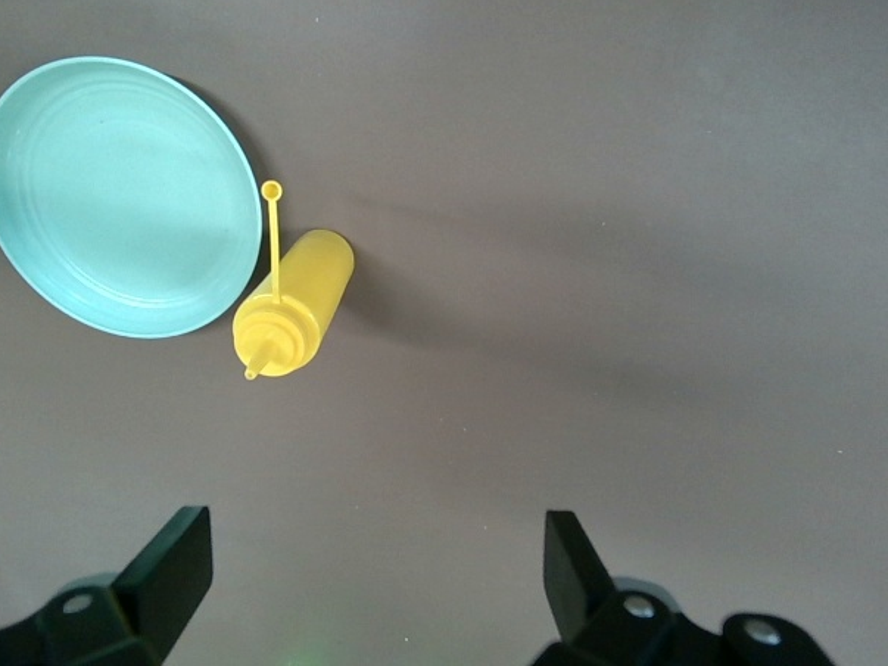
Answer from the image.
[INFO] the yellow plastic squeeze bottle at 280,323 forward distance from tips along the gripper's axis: 6 inches
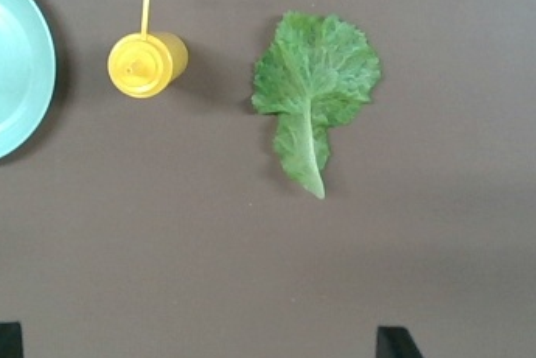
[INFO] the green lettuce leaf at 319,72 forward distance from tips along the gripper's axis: 16 inches
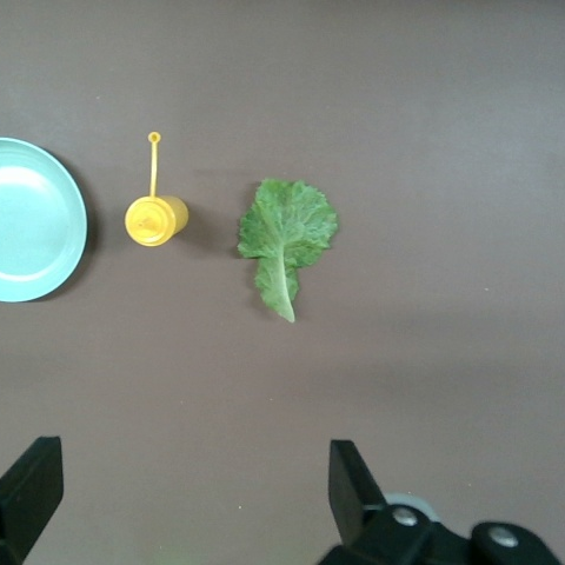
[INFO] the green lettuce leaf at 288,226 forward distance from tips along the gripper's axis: 16 inches
